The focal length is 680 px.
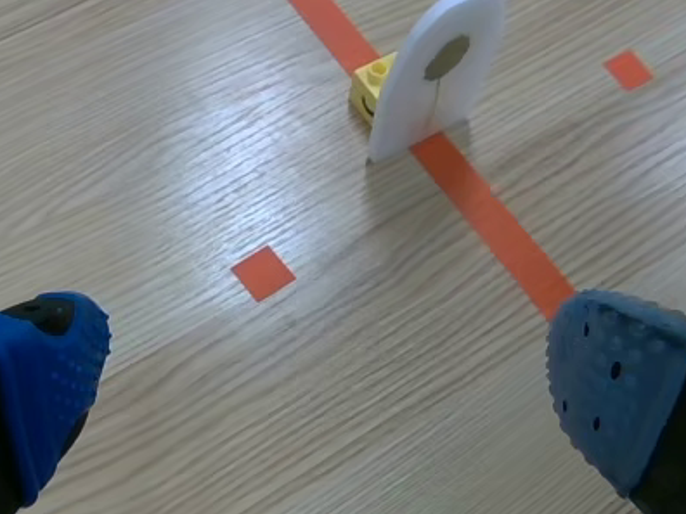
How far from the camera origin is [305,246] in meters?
0.299

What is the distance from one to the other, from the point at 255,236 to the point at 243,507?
0.375ft

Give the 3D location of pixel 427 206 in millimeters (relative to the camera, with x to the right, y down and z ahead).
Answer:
(37, -22, 315)

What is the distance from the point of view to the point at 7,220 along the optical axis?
0.287 meters

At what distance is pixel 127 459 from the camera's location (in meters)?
0.255

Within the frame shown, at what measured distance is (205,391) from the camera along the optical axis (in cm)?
26.9

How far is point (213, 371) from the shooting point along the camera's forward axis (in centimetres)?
27.3

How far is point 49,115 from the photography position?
30.9cm

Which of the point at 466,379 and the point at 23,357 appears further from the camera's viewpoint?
the point at 466,379

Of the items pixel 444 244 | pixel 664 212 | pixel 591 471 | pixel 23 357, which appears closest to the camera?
pixel 23 357

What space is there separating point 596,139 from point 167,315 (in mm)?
219

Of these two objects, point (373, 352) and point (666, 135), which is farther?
point (666, 135)

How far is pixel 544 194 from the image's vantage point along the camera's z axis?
1.069ft

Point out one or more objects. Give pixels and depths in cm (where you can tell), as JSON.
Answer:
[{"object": "small yellow toy brick", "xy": [371, 87]}, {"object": "small white plastic card", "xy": [433, 73], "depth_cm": 27.9}]

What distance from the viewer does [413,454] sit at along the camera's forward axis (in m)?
0.270

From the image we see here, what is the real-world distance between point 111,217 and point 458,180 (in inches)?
6.20

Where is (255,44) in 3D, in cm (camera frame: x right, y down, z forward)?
(-4.3, -10.5, 33.9)

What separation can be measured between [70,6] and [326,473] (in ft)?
0.846
